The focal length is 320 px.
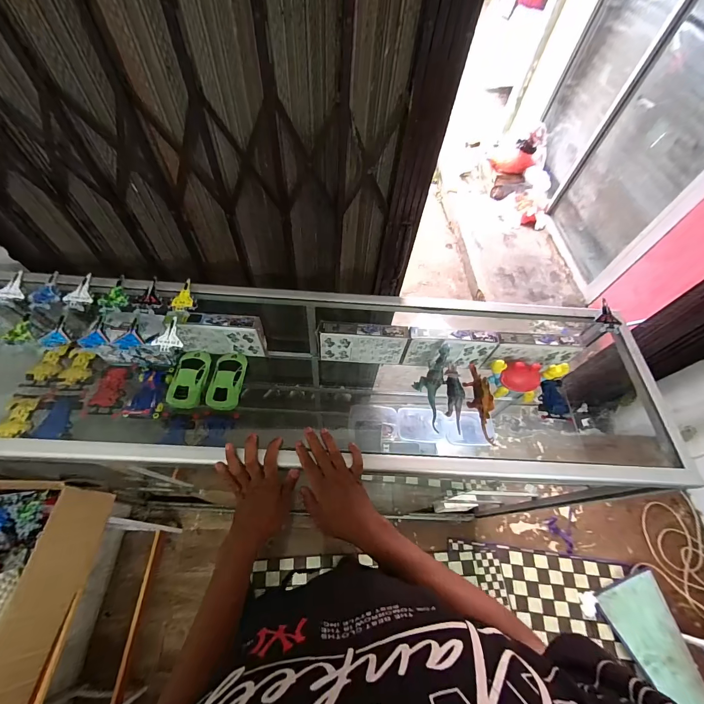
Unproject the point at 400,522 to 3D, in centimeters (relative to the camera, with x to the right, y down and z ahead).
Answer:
(22.8, 80.2, 152.1)

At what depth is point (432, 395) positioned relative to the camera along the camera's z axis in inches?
33.86

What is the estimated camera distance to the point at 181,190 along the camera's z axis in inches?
31.12

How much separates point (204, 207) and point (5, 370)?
0.64 metres

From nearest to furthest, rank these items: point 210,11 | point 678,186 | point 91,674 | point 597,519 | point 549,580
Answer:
point 210,11, point 91,674, point 549,580, point 597,519, point 678,186

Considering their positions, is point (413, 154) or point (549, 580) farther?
point (549, 580)

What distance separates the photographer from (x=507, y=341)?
86.0 cm

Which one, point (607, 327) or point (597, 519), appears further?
point (597, 519)

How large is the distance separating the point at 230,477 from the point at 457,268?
2564 mm

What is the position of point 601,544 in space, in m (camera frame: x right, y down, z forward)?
(1.174, 0.909, 1.525)

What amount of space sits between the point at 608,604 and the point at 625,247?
2.06 meters

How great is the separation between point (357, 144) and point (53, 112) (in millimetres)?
573

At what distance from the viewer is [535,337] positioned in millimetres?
867

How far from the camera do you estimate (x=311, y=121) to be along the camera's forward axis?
28.30 inches

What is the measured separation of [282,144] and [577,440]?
6.975ft

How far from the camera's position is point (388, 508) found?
1534 mm

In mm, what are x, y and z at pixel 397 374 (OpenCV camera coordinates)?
(269, 135, 1919)

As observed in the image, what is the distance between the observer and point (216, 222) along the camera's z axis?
87.4 cm

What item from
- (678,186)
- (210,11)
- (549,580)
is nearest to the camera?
(210,11)

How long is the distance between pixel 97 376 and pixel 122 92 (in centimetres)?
65.1

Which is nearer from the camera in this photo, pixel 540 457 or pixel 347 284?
pixel 347 284

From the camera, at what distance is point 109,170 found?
0.72 meters

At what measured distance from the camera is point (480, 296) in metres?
2.46
